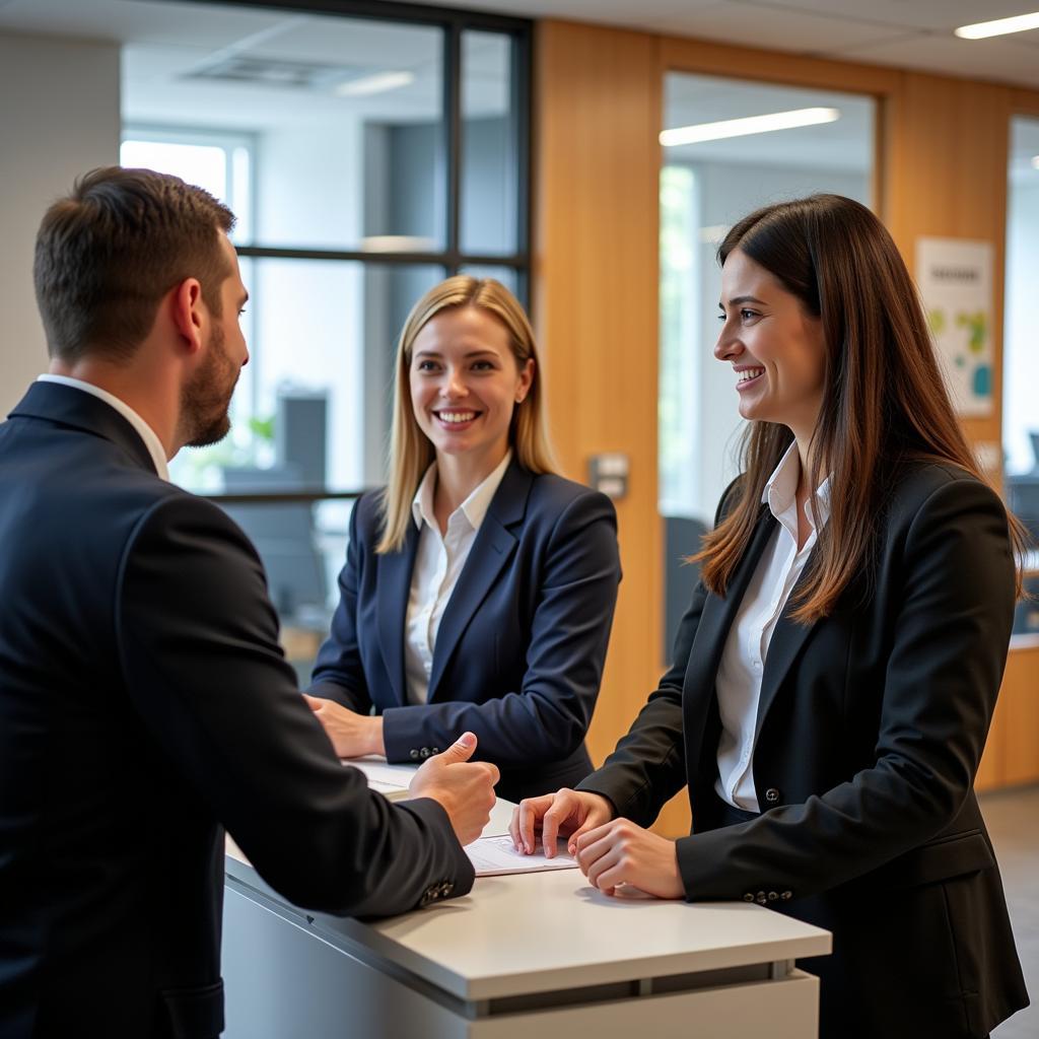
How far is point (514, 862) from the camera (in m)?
2.008
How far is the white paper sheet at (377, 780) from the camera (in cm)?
254.5
